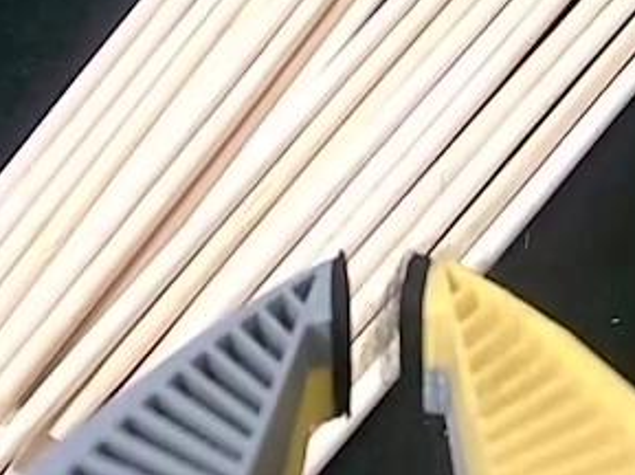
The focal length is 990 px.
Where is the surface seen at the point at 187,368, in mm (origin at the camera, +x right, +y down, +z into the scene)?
(-15, 15, 117)

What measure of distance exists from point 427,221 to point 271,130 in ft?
0.137

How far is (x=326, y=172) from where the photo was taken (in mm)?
219

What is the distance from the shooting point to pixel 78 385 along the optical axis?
20.5 centimetres

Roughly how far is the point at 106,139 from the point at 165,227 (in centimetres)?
2.7

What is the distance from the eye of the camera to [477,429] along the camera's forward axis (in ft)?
0.369

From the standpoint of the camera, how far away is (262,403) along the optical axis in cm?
11.1

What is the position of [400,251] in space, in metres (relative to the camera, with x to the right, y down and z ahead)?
(0.018, 0.003, 0.210)

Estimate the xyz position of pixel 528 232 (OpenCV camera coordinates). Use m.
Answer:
(0.045, -0.001, 0.212)

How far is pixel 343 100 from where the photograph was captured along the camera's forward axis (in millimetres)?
227

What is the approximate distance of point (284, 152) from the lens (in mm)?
223

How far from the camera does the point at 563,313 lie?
0.668 ft

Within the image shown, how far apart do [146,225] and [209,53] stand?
0.153 feet

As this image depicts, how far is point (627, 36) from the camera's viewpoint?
228 millimetres

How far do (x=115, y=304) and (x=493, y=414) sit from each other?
0.374 ft

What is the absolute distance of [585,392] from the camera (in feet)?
0.377

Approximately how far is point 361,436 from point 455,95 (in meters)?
0.078

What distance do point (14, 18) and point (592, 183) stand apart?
14.7 centimetres
